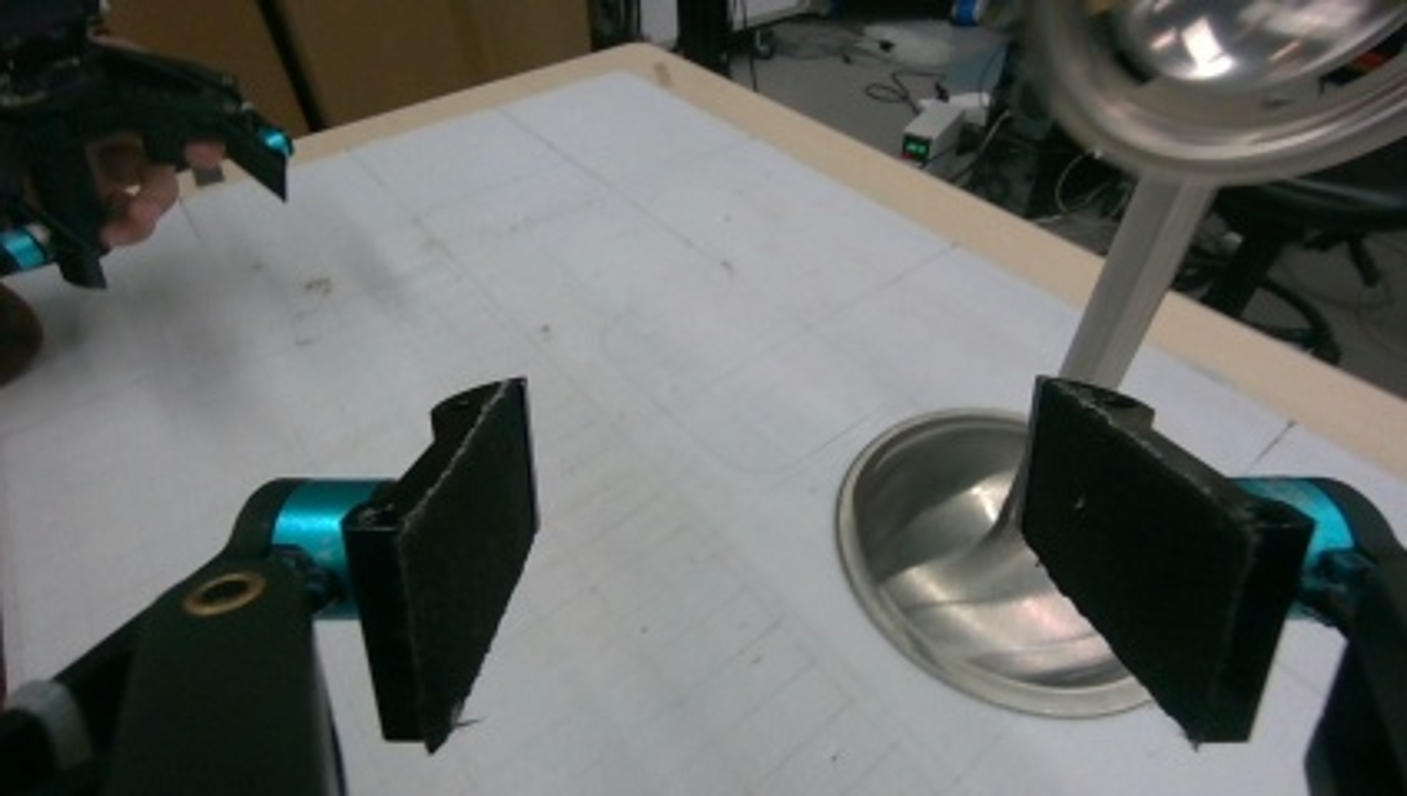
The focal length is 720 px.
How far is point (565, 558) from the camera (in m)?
0.30
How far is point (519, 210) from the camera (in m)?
0.50
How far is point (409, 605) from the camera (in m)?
0.07
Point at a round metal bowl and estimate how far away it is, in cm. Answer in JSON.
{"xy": [963, 605], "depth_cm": 27.3}
